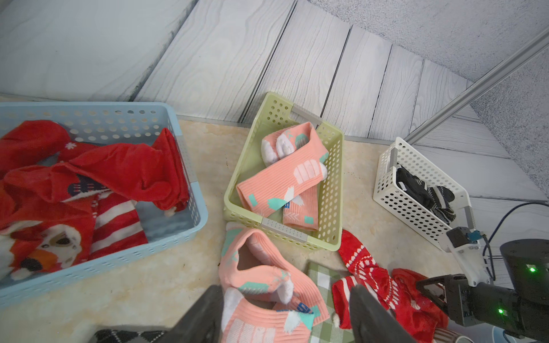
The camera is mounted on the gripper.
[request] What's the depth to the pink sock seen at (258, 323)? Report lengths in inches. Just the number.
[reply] 9.6
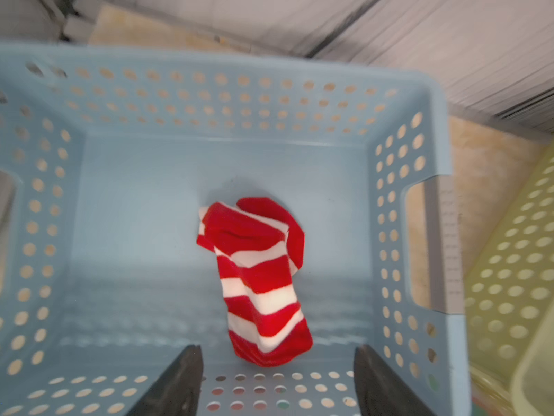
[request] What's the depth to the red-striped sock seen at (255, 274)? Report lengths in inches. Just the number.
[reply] 6.0
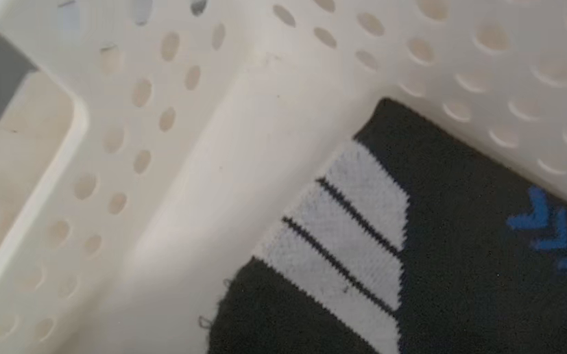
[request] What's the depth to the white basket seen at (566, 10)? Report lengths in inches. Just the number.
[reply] 3.6
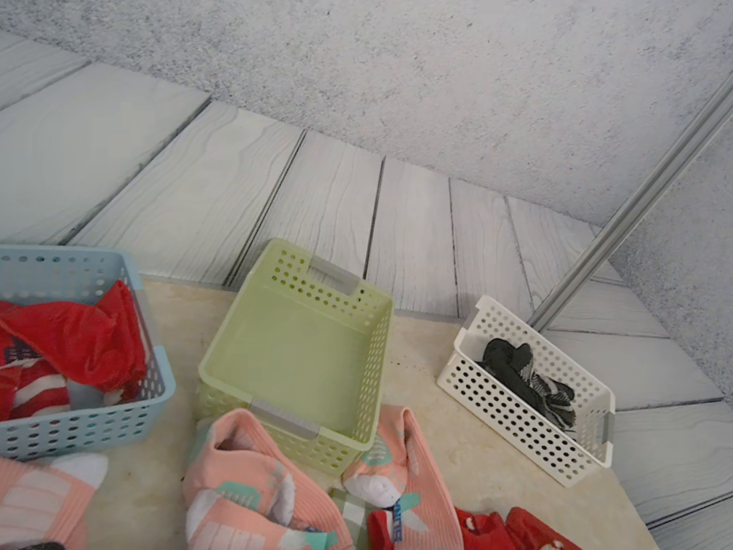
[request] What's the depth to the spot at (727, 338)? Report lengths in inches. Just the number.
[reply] 30.5
